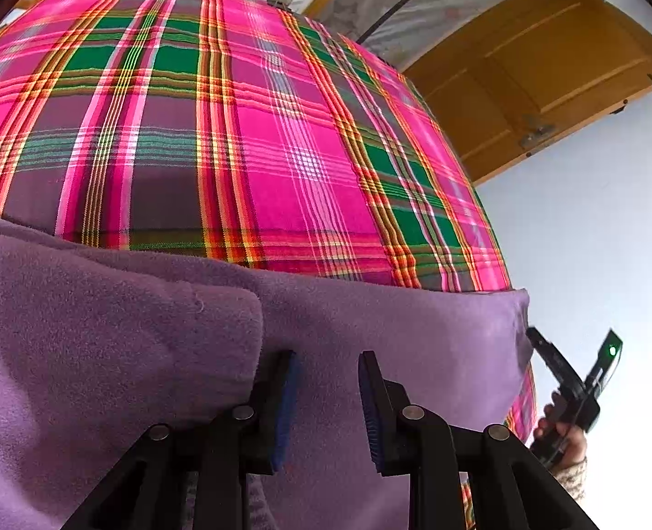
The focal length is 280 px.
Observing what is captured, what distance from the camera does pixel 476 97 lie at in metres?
1.046

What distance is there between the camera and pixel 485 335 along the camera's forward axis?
0.771 feet

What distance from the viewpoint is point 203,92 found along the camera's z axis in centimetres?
15.9

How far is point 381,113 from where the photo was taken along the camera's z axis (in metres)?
0.320

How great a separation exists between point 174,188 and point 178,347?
3.54 inches

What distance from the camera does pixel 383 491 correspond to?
0.389 ft

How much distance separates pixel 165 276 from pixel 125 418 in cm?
5.2

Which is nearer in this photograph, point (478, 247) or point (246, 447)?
point (246, 447)

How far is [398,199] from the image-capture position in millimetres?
248

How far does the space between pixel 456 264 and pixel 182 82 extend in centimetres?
30.0

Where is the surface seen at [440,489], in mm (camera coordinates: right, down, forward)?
(25, 49, 44)

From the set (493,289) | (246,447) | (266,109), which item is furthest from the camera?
(493,289)

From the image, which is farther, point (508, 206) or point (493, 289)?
point (508, 206)

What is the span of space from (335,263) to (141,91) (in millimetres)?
176

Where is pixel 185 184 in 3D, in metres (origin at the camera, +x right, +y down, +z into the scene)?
(-0.072, -0.043, 0.129)

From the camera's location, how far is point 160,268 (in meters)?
0.091

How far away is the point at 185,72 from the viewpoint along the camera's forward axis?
155mm

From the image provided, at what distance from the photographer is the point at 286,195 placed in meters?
0.168

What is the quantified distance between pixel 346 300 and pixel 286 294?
35 mm

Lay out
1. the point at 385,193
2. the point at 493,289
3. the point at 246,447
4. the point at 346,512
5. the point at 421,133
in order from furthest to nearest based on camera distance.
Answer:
the point at 421,133
the point at 493,289
the point at 385,193
the point at 346,512
the point at 246,447

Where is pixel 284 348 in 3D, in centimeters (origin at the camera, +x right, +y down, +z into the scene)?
(-1.8, 3.5, 11.4)

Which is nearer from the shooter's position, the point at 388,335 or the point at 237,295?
the point at 237,295

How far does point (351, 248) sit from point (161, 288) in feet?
0.431
